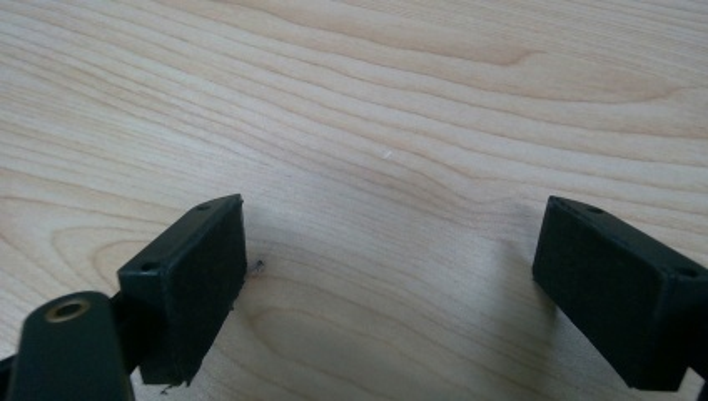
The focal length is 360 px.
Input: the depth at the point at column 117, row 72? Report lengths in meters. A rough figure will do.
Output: 0.14 meters.
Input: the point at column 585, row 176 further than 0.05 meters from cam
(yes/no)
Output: Yes.
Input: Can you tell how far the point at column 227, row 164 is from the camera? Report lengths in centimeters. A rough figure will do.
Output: 12 centimeters.
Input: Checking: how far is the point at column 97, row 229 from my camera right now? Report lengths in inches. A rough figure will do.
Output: 4 inches.
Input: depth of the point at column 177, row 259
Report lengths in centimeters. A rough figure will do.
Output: 6 centimeters.
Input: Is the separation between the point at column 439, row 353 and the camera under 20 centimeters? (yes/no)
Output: Yes.
